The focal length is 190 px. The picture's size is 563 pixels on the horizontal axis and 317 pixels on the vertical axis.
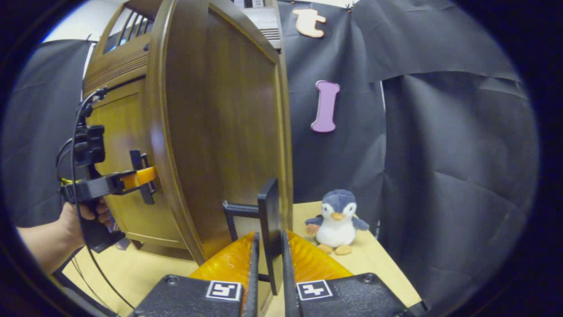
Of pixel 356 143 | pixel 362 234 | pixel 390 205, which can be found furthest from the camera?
pixel 356 143

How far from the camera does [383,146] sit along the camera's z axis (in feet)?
2.879

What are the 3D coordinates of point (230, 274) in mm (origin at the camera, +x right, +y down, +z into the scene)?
(-27, 73, 77)

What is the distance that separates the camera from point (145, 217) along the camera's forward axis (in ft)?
1.160

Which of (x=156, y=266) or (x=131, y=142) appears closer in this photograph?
(x=131, y=142)

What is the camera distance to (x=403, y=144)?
68.2 cm

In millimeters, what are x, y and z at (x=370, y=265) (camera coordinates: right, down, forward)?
(274, 356, 403)

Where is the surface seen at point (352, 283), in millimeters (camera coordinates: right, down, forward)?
(35, 66, 60)

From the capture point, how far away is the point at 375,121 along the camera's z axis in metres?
0.898

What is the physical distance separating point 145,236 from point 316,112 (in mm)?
964

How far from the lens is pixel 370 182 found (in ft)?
3.177

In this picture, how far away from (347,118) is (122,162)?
999 millimetres

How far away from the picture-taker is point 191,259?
0.456 m

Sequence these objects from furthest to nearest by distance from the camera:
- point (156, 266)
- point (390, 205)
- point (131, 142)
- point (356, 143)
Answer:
1. point (356, 143)
2. point (390, 205)
3. point (156, 266)
4. point (131, 142)

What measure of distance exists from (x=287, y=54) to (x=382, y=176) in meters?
0.914

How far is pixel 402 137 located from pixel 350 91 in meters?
0.401

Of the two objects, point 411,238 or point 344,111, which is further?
point 344,111

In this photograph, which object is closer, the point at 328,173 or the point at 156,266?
the point at 156,266

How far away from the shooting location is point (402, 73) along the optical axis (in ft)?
1.777

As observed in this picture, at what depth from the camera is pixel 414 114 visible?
555 millimetres

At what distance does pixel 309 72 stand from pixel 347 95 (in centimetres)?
25.0

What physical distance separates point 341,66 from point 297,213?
35.30 inches

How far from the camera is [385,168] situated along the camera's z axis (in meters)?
0.866
